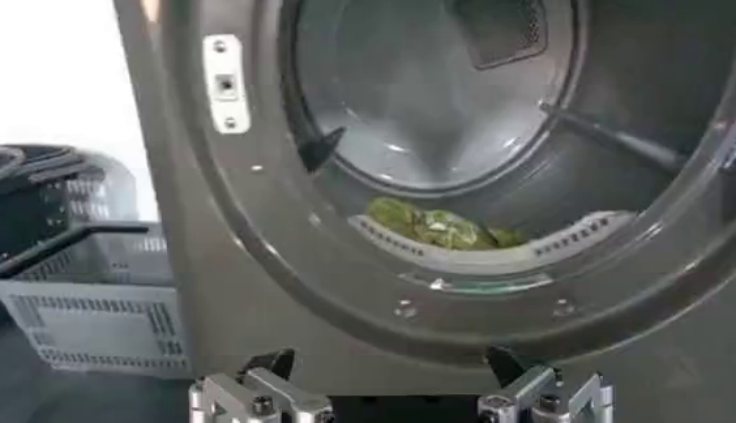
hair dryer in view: No.
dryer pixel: (247,286)
